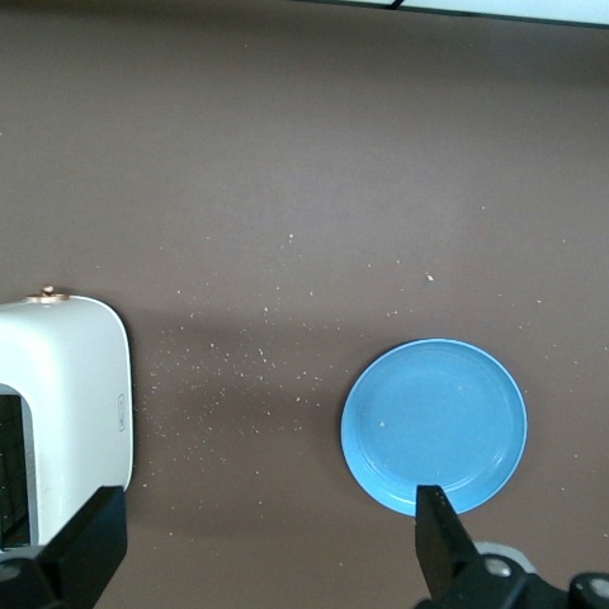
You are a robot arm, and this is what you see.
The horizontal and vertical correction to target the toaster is 19.3 cm left and 0.0 cm up.
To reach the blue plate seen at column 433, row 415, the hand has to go right.
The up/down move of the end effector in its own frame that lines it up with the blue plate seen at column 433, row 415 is 8.6 cm down.
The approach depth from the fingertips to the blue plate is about 36.8 cm.
